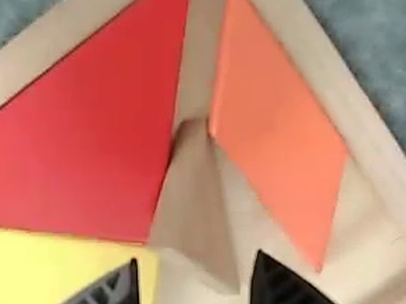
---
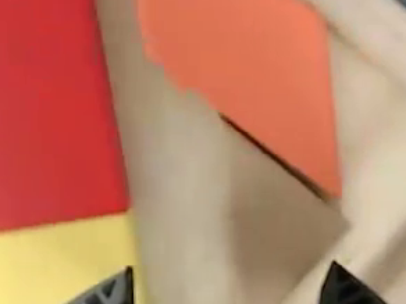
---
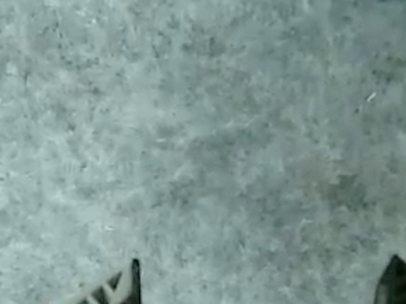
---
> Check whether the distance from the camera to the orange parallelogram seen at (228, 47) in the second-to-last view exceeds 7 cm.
yes
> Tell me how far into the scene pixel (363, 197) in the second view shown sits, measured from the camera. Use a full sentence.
The range from the camera to pixel (363, 197) in the second view shown is 13.3 cm.
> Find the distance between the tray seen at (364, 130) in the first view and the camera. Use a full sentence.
The tray seen at (364, 130) in the first view lies at roughly 15.4 cm from the camera.
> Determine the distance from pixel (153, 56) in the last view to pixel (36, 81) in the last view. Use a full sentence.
From pixel (153, 56) in the last view to pixel (36, 81) in the last view it is 2.8 cm.
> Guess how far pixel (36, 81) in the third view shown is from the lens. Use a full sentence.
From where the picture was taken, pixel (36, 81) in the third view shown is about 14.8 cm away.
